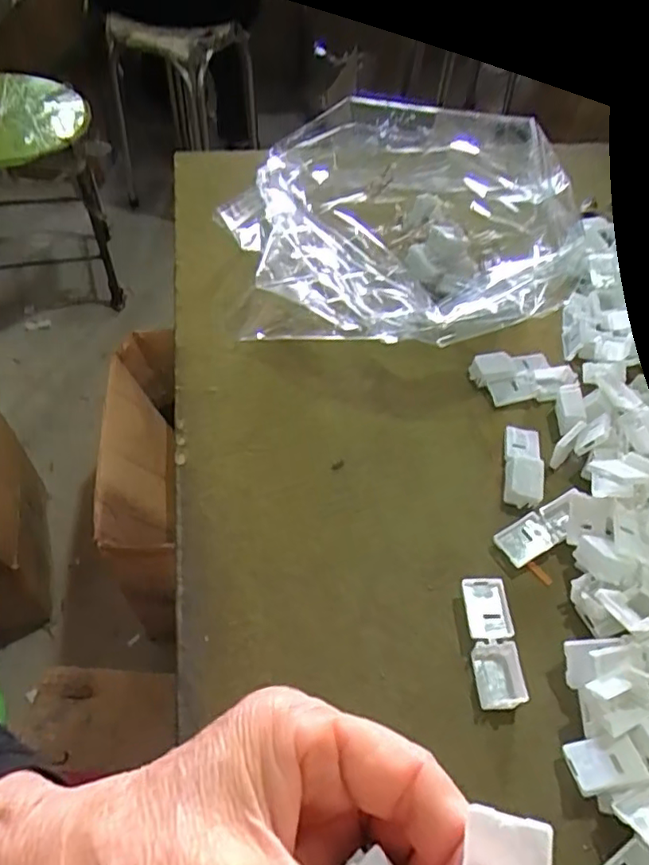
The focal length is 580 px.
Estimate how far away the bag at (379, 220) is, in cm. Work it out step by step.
Edge pixels: (216, 218), (581, 218)
Real size ≈ 25.0 cm
Apparent size = 581 - 216 = 365 px
Depth = focal length · real size / apparent size = 580 · 25.0 / 365 = 39.7 cm
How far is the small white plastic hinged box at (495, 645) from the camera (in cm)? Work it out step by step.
Edge pixels: (476, 578), (506, 710)
Real size ≈ 6.2 cm
Apparent size = √((506 - 476)² + (710 - 578)²) = 135 px
Depth = focal length · real size / apparent size = 580 · 6.2 / 135 = 26.6 cm
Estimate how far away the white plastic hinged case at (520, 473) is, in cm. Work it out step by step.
Edge pixels: (523, 429), (521, 509)
Real size ≈ 4.6 cm
Apparent size = √((523 - 521)² + (509 - 429)²) = 80 px
Depth = focal length · real size / apparent size = 580 · 4.6 / 80 = 33.4 cm
